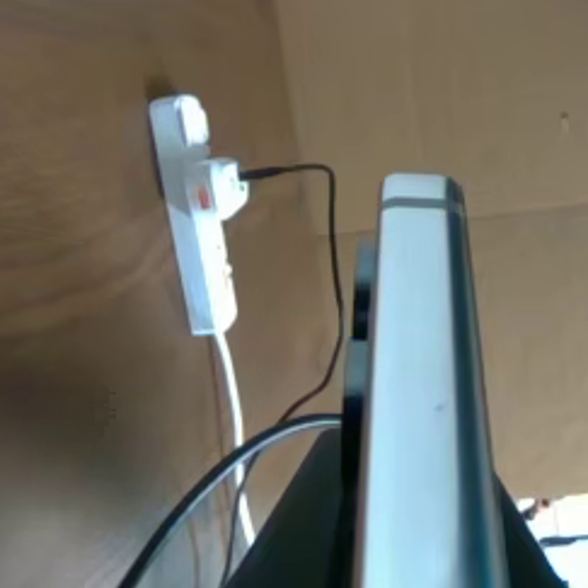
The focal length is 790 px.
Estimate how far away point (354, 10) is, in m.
1.046
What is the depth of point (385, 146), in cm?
106.2
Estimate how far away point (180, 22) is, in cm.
74.8
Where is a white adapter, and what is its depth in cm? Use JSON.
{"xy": [204, 187], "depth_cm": 63.9}
